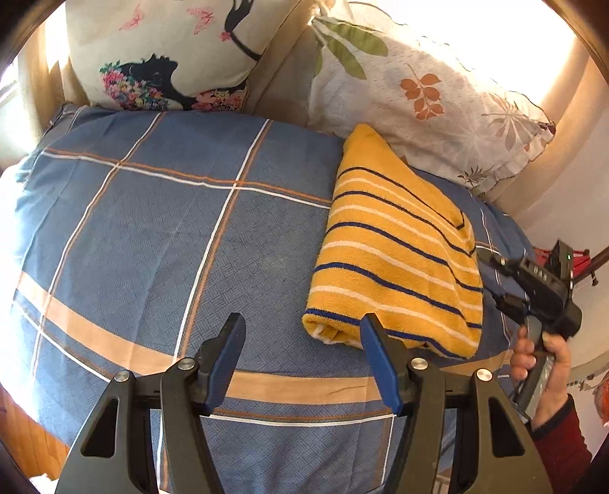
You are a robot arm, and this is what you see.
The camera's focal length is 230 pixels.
blue checked bedspread position in the image: [160, 243]
distance camera to point [394, 201]: 22.5 cm.
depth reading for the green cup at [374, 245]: Green cup not visible.
measured depth of point [424, 81]: 22.7 cm.
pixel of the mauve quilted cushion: Not in the image.
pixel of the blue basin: No blue basin in this image.
dist the leaf-print pillow at [426, 99] to point [489, 276]: 27.3 cm.
